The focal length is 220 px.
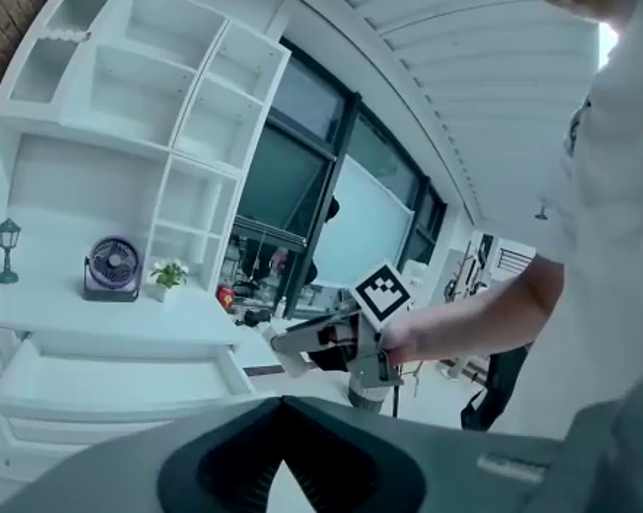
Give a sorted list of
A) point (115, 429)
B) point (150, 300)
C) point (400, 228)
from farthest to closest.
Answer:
point (400, 228)
point (150, 300)
point (115, 429)

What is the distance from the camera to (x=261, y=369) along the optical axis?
151.1 cm

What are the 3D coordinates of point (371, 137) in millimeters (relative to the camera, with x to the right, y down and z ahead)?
(553, -1253, 2266)

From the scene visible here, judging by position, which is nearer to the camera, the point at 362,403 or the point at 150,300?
the point at 150,300

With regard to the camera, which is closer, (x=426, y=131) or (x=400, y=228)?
(x=426, y=131)

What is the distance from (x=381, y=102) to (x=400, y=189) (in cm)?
109.5

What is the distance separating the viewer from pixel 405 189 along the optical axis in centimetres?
284.2

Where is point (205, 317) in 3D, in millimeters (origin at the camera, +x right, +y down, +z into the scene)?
(-370, 193, 620)

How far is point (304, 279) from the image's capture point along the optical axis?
1956mm

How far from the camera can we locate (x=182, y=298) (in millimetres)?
678

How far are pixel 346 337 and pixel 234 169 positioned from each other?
0.788 meters

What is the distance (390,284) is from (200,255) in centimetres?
104.6

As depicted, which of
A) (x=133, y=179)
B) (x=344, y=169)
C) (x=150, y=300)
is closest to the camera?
(x=150, y=300)

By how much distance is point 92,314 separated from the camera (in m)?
0.354

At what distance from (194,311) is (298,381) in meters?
1.352

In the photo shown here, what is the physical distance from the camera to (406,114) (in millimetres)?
2030

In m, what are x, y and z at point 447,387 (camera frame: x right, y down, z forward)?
(1.715, 1.602, 2.447)

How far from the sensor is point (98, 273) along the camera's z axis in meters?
0.405

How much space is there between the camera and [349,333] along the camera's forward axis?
0.271 metres

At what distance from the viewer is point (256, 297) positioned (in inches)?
73.60

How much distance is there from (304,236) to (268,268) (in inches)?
16.48

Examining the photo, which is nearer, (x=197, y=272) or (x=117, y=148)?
(x=117, y=148)

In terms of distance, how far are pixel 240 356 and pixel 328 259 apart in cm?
123.6
